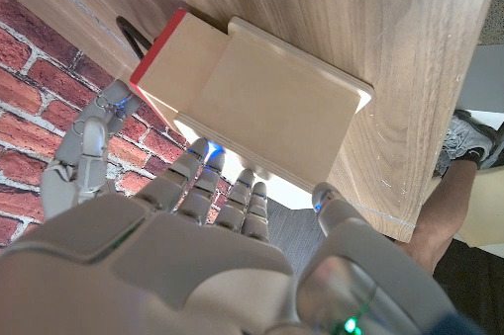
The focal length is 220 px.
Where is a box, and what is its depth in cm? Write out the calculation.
Pixel: (264, 91)
Opposite edges: (156, 40), (341, 146)
Apparent span = √((341 - 156)² + (146 - 40)²) = 213 px
Actual span ≈ 19.6 cm
Distance from the camera = focal length · actual span / apparent span = 220 · 19.6 / 213 = 20.2 cm
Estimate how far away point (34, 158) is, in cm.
53.0
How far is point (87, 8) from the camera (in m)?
0.34
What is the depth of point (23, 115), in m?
0.50
